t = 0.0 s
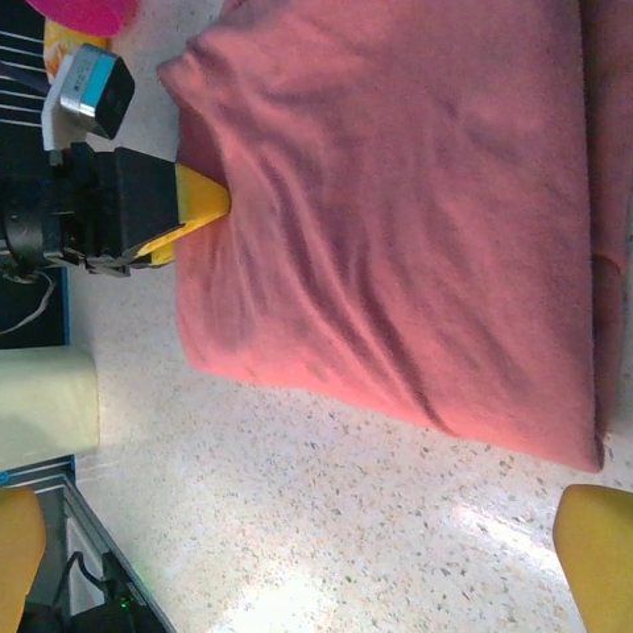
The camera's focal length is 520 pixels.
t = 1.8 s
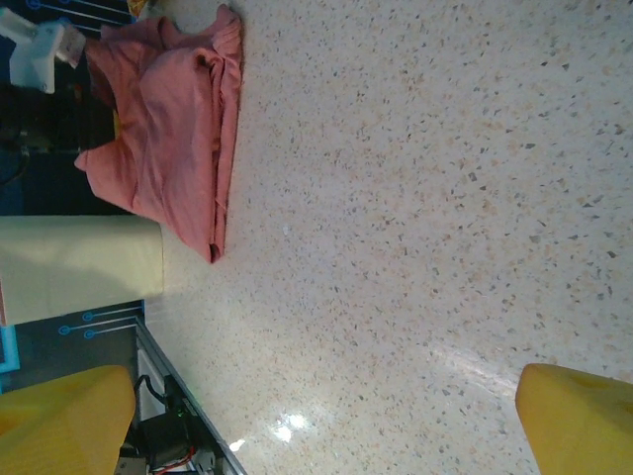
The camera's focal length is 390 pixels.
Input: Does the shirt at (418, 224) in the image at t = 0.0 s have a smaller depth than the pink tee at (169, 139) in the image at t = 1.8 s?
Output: yes
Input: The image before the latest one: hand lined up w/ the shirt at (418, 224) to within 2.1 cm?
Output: no
